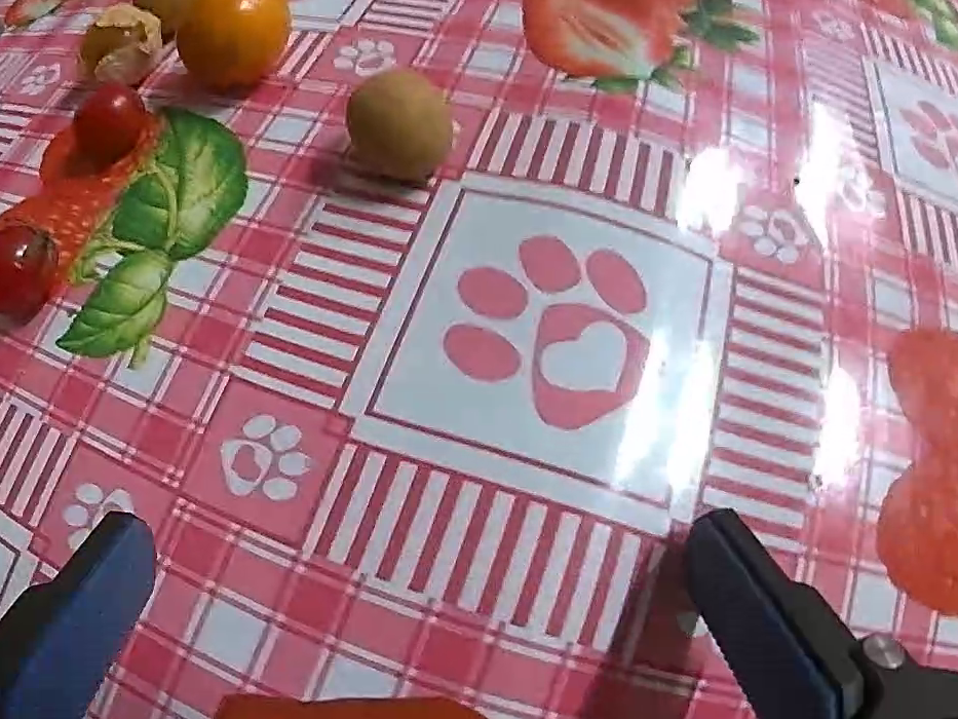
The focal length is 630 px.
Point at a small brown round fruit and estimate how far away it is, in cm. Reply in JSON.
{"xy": [401, 129], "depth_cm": 14.1}
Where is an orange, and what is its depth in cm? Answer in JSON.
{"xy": [236, 28], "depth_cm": 15.8}
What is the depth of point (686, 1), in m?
0.19
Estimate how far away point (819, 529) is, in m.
0.11
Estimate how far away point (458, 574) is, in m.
0.11
